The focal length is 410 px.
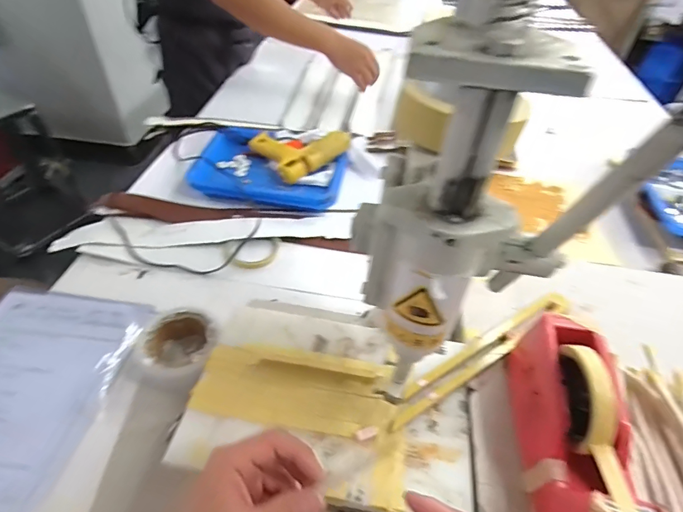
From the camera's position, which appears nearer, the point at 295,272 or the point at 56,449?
the point at 56,449

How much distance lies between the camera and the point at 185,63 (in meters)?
1.016

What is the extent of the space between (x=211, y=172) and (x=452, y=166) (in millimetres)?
604

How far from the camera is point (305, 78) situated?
107.3 cm

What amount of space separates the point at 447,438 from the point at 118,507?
0.341 metres

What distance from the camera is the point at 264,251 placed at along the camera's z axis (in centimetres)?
67.3

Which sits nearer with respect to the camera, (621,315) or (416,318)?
(416,318)

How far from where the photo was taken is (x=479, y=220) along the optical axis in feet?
0.830

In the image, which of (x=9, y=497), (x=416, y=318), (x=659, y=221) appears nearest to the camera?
(x=416, y=318)

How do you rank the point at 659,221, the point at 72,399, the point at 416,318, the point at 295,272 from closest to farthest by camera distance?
the point at 416,318
the point at 72,399
the point at 295,272
the point at 659,221

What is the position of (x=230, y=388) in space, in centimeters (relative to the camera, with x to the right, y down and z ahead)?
(-12.2, 14.6, 44.9)

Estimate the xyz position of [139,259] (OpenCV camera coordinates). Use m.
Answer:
(-0.319, 0.006, 0.644)

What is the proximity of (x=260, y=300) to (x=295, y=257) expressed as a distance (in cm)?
10.1

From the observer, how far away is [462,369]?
474 mm

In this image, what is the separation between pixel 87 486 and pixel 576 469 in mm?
477

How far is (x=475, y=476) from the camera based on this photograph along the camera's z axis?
0.401m

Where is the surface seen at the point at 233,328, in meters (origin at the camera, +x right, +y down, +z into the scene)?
(-0.129, 0.087, 0.488)

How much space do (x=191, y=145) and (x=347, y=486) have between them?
71.5 centimetres

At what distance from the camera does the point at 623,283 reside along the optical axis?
64.2 centimetres

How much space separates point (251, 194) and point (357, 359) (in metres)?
0.392

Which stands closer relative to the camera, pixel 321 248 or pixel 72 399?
pixel 72 399

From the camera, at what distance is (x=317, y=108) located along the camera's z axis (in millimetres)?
1000

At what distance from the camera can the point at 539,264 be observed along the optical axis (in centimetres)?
32.0
